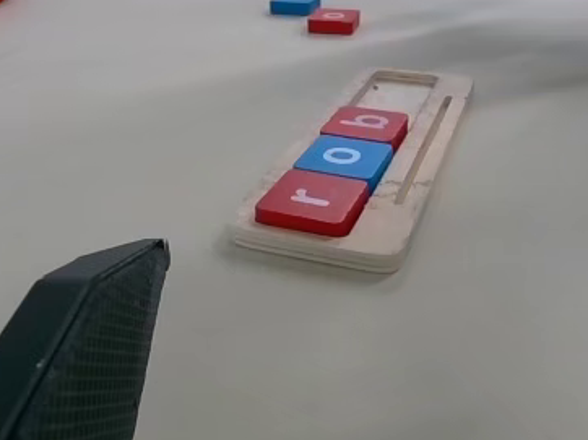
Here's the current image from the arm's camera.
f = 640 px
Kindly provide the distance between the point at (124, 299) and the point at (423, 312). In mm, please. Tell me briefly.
As the crow flies, the point at (124, 299) to the point at (423, 312) is 105 mm.
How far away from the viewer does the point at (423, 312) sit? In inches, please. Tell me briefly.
The camera is separated from the point at (423, 312) by 6.7 in.
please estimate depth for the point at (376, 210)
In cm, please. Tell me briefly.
The range from the camera to the point at (376, 210) is 20.4 cm.
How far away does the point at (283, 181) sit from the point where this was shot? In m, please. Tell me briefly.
Looking through the camera, the point at (283, 181) is about 0.215 m away.
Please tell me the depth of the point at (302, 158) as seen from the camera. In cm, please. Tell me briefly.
The range from the camera to the point at (302, 158) is 22.9 cm.
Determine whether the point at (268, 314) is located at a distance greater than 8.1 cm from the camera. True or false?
True
